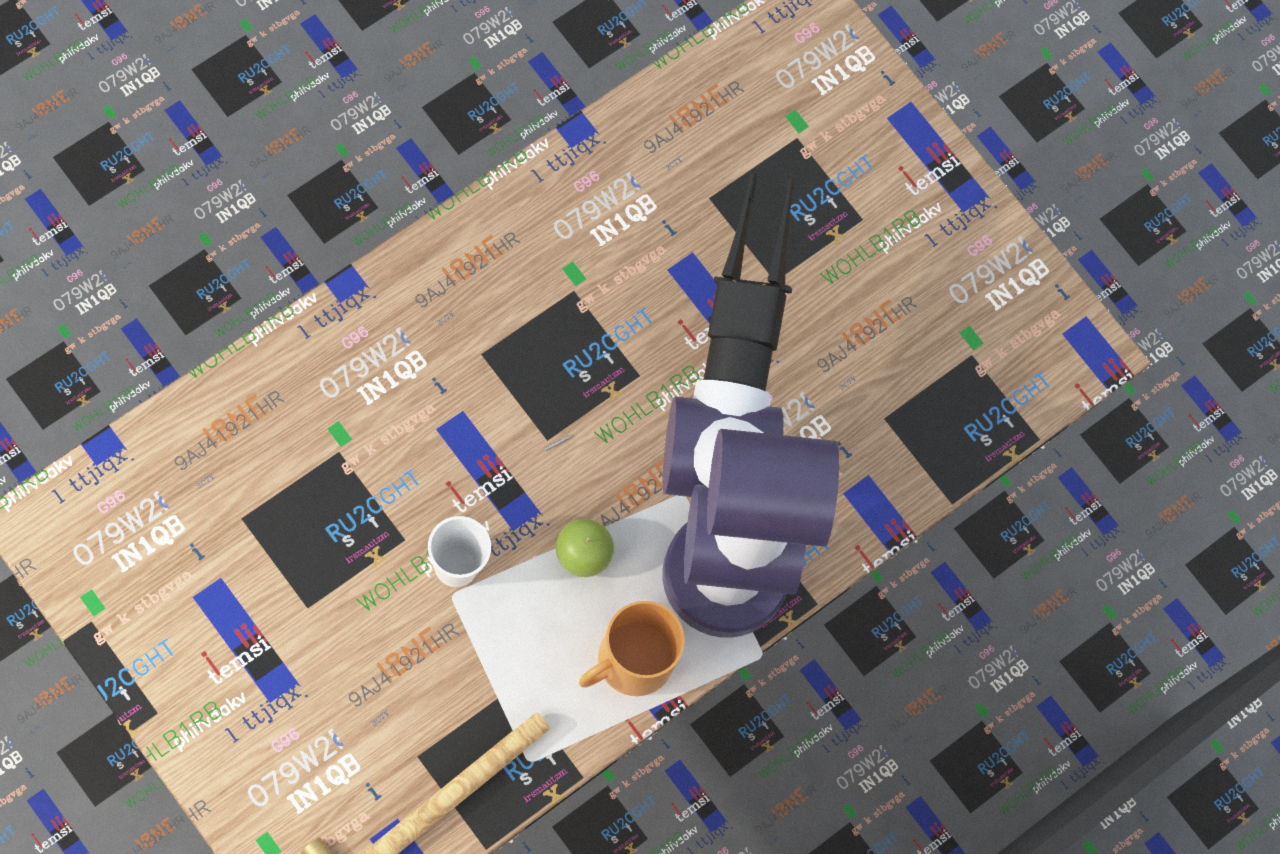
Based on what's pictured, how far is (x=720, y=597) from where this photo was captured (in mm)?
3163

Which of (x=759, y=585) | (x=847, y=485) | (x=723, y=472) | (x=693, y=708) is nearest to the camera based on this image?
(x=723, y=472)

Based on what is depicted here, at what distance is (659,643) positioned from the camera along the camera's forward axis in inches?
125.96

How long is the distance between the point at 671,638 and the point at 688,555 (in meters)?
0.14

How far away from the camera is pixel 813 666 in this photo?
13.070ft

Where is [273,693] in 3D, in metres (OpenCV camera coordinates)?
(-0.405, 0.294, 3.143)

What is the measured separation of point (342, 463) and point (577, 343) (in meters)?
0.31

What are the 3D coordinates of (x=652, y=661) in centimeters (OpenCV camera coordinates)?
(1.4, 26.3, 319.3)

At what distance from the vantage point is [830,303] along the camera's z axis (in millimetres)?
3343

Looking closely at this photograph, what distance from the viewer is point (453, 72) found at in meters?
4.19

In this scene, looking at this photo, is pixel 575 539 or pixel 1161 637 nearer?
pixel 575 539

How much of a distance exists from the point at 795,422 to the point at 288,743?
27.09 inches

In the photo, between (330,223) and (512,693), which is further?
(330,223)

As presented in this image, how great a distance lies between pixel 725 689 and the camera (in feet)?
13.00

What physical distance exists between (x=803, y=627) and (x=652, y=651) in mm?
831

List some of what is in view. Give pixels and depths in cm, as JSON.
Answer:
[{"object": "mug", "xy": [638, 649], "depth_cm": 319.5}]

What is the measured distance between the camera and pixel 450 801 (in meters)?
3.10

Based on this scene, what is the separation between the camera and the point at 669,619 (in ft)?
10.27
